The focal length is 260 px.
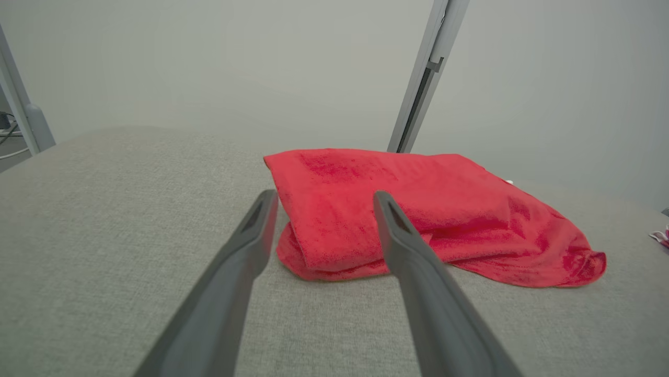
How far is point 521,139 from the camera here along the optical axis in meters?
0.708

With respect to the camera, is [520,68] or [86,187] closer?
[86,187]

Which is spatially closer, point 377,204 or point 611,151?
point 377,204

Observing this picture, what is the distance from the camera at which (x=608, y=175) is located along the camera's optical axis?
0.762m

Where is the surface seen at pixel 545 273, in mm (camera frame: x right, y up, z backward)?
(198, -87, -230)

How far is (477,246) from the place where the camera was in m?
0.235

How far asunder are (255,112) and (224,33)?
0.190m

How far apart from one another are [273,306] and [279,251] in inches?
1.63

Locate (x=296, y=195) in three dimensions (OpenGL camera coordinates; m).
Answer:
(-0.028, -0.011, -0.190)

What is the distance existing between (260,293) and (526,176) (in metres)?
0.874

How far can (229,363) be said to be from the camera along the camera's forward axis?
6.2 cm

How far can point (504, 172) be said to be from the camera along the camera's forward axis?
75.8 centimetres

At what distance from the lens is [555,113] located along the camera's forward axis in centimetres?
66.5

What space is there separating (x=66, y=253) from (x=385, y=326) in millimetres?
251

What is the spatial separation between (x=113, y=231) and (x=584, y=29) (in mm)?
930

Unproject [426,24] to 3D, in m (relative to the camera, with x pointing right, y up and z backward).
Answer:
(0.208, 0.346, -0.563)

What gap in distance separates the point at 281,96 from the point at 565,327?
2.132 feet

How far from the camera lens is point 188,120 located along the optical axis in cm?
68.8

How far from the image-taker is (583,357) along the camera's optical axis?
178 mm

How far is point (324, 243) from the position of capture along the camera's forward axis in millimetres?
179

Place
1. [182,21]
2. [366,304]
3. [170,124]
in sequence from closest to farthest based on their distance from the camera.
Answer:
[366,304] → [182,21] → [170,124]

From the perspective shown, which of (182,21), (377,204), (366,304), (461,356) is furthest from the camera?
(182,21)

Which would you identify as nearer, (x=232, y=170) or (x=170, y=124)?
(x=232, y=170)
